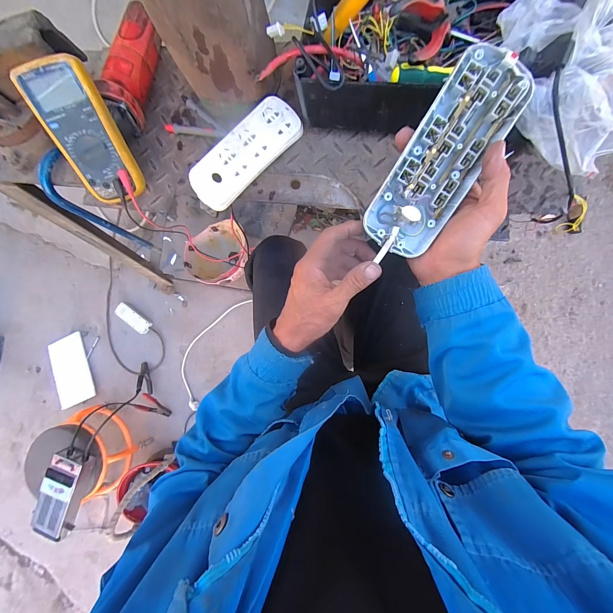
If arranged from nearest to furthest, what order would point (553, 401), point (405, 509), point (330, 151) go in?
point (405, 509) → point (553, 401) → point (330, 151)

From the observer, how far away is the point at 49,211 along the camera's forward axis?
64.9 centimetres

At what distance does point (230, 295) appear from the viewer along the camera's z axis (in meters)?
1.179

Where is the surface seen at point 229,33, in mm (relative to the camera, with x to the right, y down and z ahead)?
(-97, -345, 356)

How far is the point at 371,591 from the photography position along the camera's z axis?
17.3cm

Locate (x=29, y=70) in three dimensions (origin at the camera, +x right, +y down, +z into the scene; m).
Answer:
(-0.369, -0.315, 0.375)

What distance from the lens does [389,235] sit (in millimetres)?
303

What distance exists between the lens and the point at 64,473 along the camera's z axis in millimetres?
934

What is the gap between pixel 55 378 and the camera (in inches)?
51.09

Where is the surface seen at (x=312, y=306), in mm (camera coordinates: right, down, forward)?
(6, 0, 306)

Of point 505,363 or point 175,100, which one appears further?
point 175,100

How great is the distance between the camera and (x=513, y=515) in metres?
0.224

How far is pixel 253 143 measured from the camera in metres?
0.433

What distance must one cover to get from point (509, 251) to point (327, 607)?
121.6 cm

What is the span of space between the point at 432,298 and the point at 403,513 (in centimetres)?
20.5

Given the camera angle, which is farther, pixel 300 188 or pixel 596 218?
pixel 596 218

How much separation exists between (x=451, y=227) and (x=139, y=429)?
1.488m

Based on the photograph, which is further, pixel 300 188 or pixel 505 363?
pixel 300 188

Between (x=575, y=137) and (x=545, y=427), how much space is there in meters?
0.313

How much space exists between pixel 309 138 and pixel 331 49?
11.2cm

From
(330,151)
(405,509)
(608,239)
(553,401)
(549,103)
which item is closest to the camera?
(405,509)

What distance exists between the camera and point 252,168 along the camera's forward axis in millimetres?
432

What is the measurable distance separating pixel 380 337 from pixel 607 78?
435 millimetres
